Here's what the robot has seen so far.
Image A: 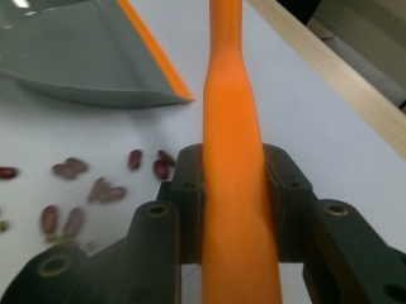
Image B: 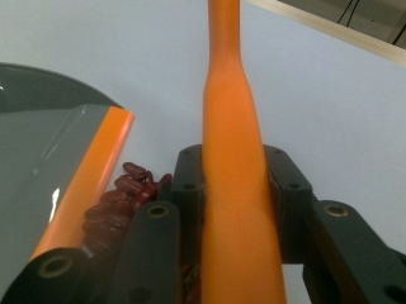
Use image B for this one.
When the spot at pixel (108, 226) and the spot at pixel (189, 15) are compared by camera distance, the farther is the spot at pixel (189, 15).
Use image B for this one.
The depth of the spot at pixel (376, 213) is 16.6 cm.
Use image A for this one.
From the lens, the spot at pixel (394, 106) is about 32.6 cm away.
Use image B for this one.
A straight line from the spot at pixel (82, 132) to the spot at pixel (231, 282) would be 15.3 cm long.
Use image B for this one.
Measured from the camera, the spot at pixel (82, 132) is 18.4 cm away.
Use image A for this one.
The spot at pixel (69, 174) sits 16.8 cm from the camera.
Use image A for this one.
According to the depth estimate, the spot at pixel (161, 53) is 26.2 cm from the camera.
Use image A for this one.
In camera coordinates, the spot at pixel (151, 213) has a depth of 7.0 cm.
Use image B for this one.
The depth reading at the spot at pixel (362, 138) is 20.9 cm.
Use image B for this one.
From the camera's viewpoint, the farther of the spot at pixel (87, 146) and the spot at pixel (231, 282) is the spot at pixel (87, 146).
